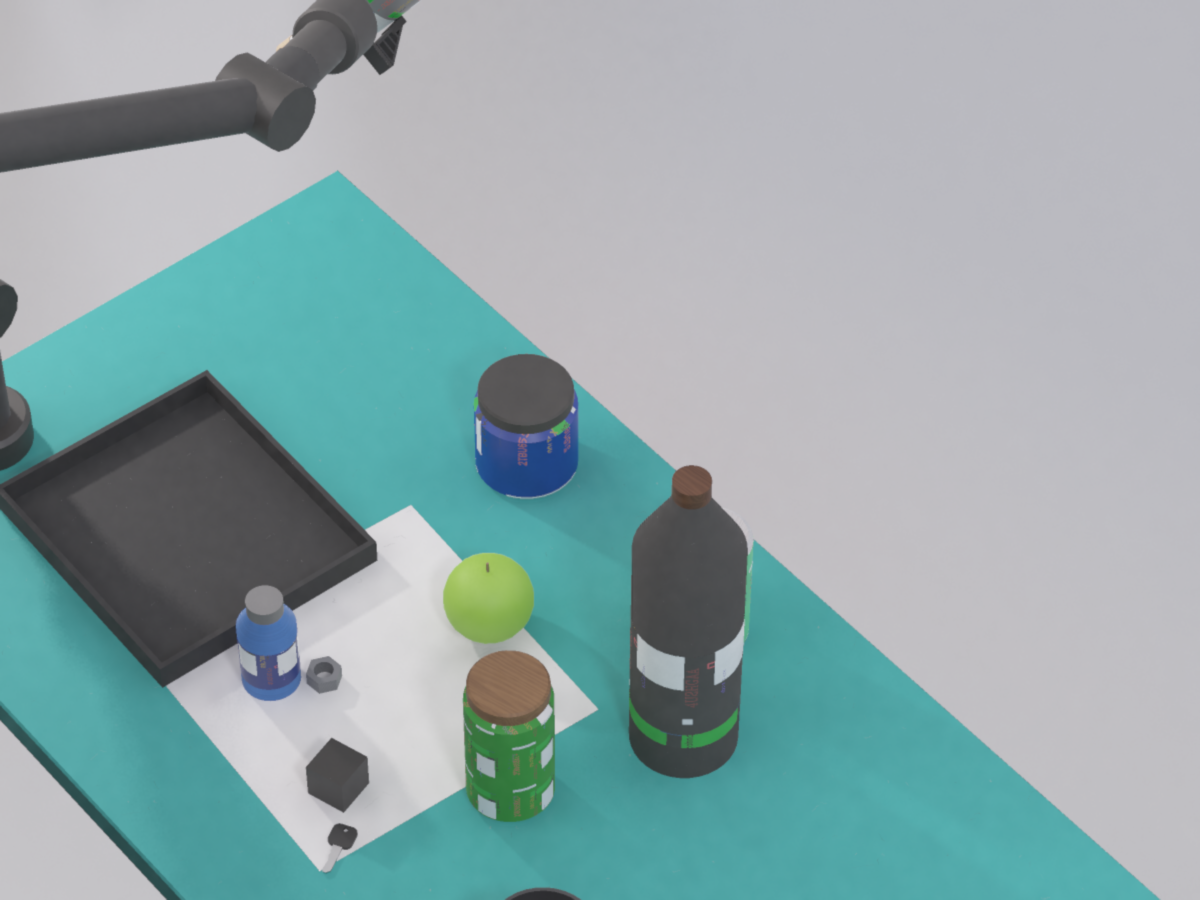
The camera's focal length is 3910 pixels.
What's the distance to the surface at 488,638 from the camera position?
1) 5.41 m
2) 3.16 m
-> 2)
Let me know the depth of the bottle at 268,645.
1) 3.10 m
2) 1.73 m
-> 1)
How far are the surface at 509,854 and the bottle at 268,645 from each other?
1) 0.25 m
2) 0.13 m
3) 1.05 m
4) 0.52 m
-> 1)
